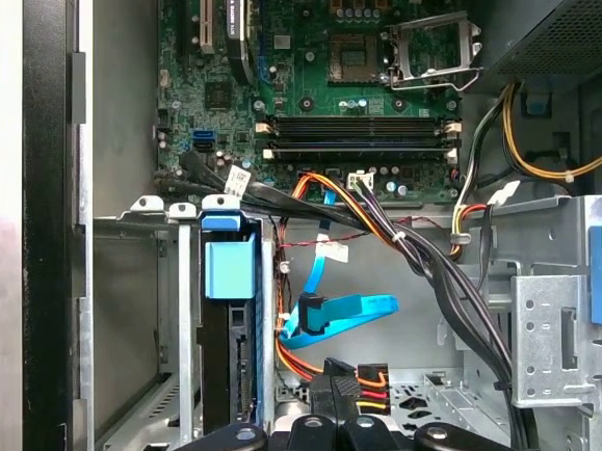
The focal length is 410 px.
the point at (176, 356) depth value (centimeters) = 34
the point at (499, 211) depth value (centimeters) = 26
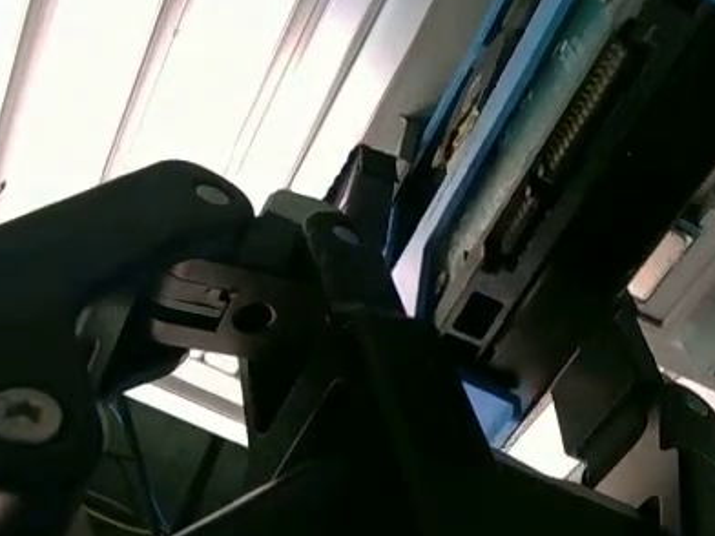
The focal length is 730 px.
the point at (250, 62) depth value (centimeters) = 26
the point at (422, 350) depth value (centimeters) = 9
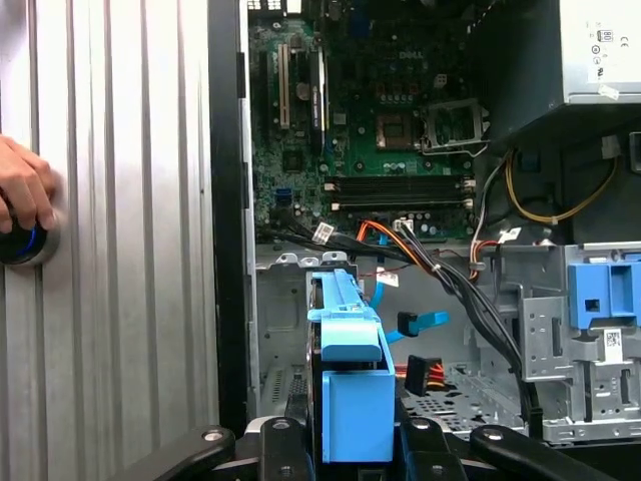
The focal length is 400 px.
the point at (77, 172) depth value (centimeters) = 43
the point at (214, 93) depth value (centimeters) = 26
